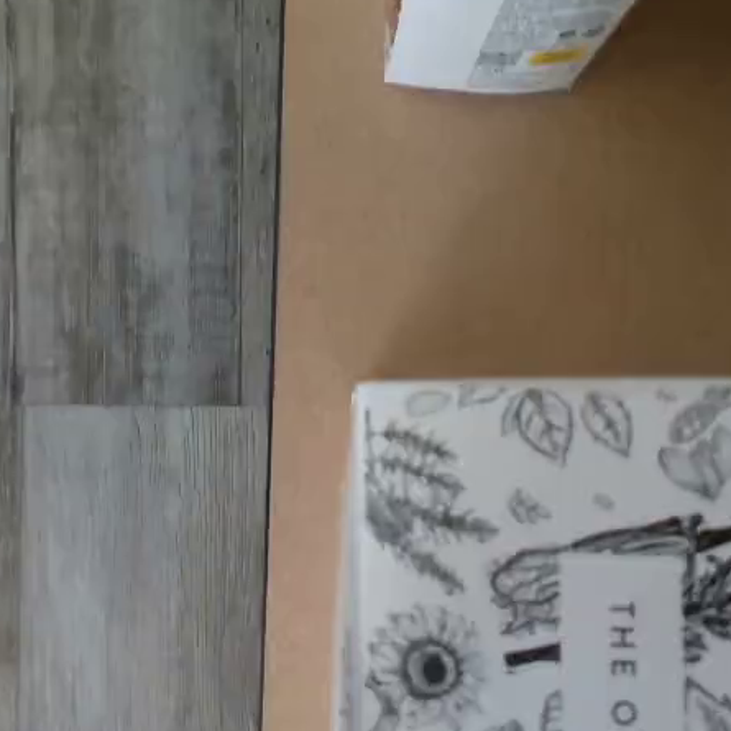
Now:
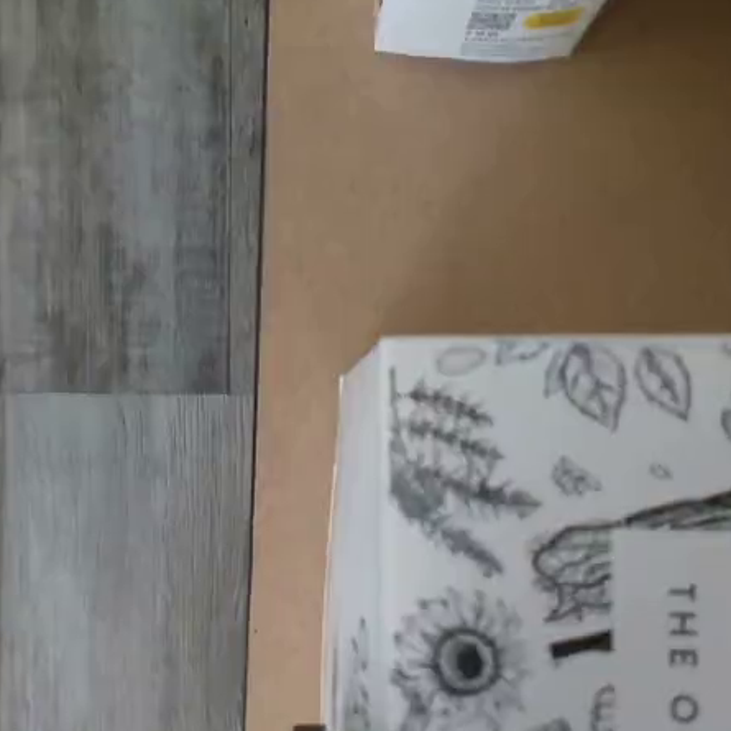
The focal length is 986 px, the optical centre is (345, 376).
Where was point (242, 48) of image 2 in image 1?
[253, 72]
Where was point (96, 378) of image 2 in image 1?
[112, 391]
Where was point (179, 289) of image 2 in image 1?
[192, 306]
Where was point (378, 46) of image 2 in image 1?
[388, 78]
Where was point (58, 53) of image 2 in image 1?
[75, 77]
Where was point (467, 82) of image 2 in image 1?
[472, 112]
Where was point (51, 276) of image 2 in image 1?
[69, 293]
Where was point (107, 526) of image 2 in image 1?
[123, 534]
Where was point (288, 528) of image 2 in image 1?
[301, 538]
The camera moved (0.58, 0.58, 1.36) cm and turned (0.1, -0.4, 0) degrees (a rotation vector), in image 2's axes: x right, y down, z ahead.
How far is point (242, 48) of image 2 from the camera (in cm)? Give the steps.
Match in image 1: (253, 72)
Lens distortion: small
Without the rotation = (253, 72) rotated by (-0.1, 0.4, 0) degrees = (260, 74)
Disparity in y = 74 - 48 = 26 px
Pixels from centre = 74 - 376 = -302 px
Depth = (focal length * move down - pixels from centre * move ahead) / disparity = (986 * 0.58 - (-302) * 1.36) / 26 = (571.88 - (-410.72)) / 26 = 982.6 / 26 = 37.8 cm
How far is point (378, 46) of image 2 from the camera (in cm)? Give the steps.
Match in image 1: (388, 78)
Lens distortion: small
Without the rotation = (388, 78) rotated by (-0.1, 0.4, 0) degrees = (395, 80)
Disparity in y = 80 - 46 = 34 px
Pixels from centre = 80 - 376 = -296 px
Depth = (focal length * move down - pixels from centre * move ahead) / disparity = (986 * 0.58 - (-296) * 1.36) / 34 = (571.88 - (-402.56)) / 34 = 974.44 / 34 = 28.7 cm
